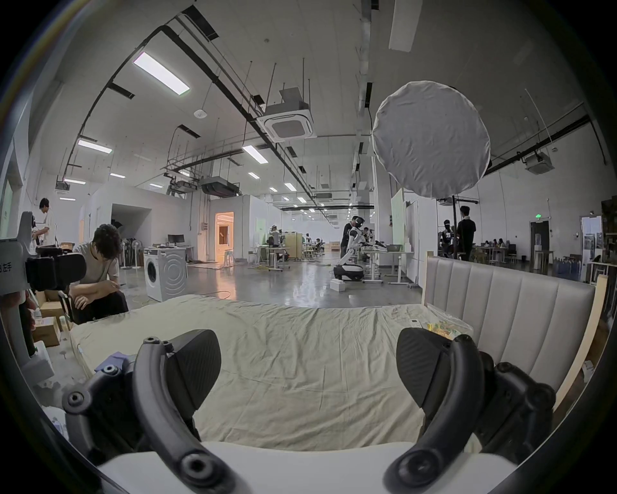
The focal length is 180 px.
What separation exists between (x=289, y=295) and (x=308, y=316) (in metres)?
2.260

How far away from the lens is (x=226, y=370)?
1.683 ft

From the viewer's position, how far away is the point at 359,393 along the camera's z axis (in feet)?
1.405

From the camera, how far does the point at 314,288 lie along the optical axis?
3.682m

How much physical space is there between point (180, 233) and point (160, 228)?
108.3 centimetres

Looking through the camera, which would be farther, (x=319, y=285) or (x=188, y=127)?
(x=188, y=127)

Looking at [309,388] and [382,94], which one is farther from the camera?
[382,94]

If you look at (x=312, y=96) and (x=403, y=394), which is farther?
(x=312, y=96)

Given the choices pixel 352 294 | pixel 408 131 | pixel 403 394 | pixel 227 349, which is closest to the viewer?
pixel 403 394

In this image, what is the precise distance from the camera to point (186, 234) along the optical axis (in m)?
6.961

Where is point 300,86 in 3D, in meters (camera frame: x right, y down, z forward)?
(-0.235, -4.489, 3.824)

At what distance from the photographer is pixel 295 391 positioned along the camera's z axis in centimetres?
44.6

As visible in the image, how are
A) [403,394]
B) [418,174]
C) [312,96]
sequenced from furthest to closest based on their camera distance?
[312,96]
[418,174]
[403,394]

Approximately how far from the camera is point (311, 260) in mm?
7426

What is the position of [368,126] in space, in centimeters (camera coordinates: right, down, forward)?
(208.4, -417.1, 523.2)

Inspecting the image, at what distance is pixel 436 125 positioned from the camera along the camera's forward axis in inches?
30.14

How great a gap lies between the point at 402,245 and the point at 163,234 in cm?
824.2

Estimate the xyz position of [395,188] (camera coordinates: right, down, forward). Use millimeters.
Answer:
(3028, -2039, 5738)

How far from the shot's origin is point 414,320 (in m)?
0.889

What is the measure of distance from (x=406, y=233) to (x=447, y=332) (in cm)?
359.9

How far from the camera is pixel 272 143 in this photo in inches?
187.14

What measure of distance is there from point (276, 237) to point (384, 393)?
706.1 cm

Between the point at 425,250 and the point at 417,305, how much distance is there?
86.62 inches
